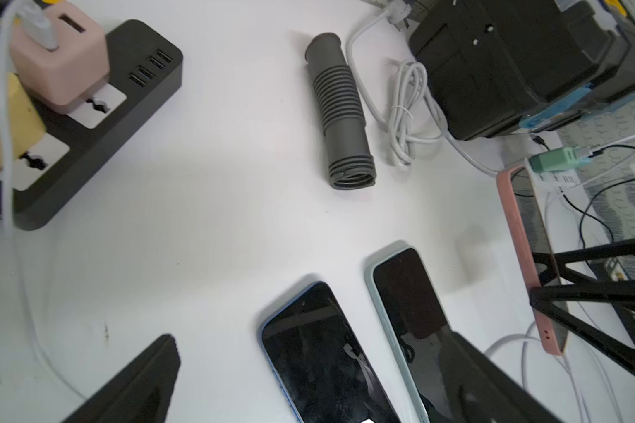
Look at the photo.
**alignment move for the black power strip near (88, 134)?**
It needs 0.140 meters to the left and 0.039 meters up.

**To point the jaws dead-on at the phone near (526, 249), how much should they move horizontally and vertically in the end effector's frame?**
The alignment correction needed for the phone near (526, 249) in the gripper frame is 0.196 meters to the right and 0.070 meters down.

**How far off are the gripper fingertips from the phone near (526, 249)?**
Roughly 0.250 meters.

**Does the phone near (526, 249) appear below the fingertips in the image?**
No.

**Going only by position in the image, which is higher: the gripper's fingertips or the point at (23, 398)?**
In the image, the gripper's fingertips appear higher than the point at (23, 398).

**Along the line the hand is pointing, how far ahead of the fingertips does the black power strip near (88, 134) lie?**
Roughly 0.109 meters.

